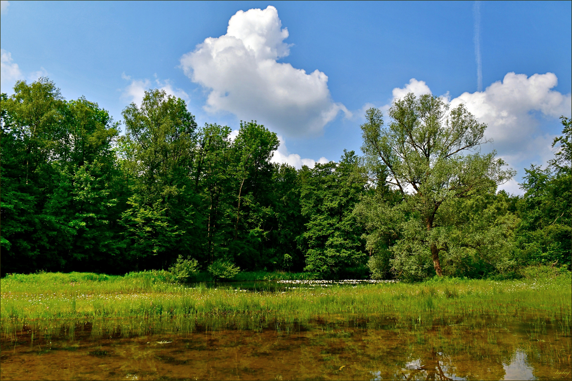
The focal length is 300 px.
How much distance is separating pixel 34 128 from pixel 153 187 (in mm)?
10595

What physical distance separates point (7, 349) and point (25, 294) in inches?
275

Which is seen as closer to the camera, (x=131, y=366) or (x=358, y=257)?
(x=131, y=366)

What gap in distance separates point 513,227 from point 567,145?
24367 millimetres

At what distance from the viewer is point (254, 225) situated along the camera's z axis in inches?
1585

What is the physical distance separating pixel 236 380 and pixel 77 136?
32100 millimetres

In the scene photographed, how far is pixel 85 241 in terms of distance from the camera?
2705 centimetres

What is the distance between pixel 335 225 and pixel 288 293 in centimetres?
2217

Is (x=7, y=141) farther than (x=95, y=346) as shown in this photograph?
Yes

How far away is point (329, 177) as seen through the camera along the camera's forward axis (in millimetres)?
41406

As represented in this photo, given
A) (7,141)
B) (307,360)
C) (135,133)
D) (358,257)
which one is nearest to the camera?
(307,360)

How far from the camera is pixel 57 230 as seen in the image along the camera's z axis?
2484 centimetres

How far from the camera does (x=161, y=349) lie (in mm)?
7793

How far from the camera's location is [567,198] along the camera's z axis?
71.2 feet

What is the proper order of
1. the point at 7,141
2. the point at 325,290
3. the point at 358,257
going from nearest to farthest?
the point at 325,290 < the point at 7,141 < the point at 358,257

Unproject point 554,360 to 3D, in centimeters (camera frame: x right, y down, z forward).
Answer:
(593, 376, 672)

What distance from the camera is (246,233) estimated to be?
39.8m

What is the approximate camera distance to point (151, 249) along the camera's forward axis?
94.2 ft

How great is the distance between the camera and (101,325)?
33.7 feet

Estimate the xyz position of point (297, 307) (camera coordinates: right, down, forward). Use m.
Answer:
(0.51, 5.26, 13.66)

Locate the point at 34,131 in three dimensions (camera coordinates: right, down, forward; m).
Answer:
(-21.38, -5.00, 25.94)

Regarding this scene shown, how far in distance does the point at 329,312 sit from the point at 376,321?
8.98 feet

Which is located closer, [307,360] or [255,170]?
[307,360]
